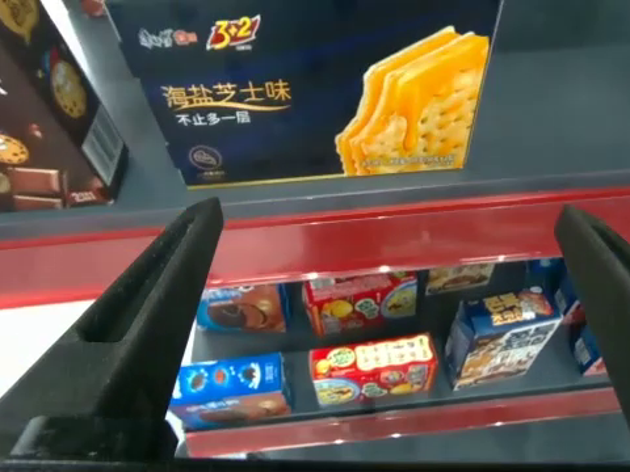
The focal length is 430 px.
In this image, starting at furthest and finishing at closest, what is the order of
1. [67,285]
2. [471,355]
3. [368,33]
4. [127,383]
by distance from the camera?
1. [471,355]
2. [67,285]
3. [368,33]
4. [127,383]

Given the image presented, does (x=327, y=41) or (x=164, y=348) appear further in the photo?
(x=327, y=41)

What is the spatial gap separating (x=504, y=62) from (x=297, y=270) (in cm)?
22.3

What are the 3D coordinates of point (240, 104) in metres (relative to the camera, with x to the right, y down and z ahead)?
(-0.034, -0.062, 0.207)

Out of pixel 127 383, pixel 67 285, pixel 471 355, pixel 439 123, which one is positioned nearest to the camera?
pixel 127 383

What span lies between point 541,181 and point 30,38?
9.86 inches

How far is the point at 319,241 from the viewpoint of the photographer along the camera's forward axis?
233mm

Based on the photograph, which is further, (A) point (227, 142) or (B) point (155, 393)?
(A) point (227, 142)

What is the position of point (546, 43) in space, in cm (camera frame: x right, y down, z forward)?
(18.3, -15.2, 32.2)

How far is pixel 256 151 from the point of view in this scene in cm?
22.8

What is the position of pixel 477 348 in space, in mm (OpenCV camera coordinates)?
(179, 123, 455)

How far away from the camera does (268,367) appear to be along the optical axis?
1.653 feet

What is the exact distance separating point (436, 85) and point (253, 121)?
0.291ft

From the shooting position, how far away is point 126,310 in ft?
0.295

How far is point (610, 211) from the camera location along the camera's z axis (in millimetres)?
223

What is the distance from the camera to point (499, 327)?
0.433m

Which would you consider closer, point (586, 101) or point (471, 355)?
point (586, 101)

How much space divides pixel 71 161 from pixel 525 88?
283 millimetres

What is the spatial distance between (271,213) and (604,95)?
243mm

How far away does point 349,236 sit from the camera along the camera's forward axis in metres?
0.230

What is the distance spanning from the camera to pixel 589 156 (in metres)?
0.242

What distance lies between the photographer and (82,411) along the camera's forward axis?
6.8 cm

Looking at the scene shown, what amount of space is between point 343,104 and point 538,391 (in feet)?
1.634
